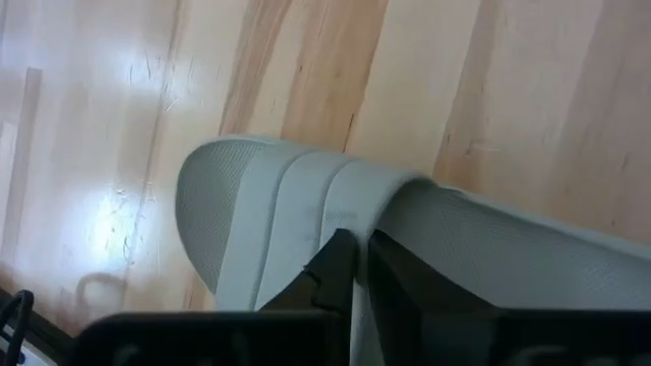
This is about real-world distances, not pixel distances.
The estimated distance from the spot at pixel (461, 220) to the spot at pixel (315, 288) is 0.099m.
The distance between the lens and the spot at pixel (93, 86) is 0.261m.
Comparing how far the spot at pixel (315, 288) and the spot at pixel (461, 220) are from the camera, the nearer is the spot at pixel (315, 288).
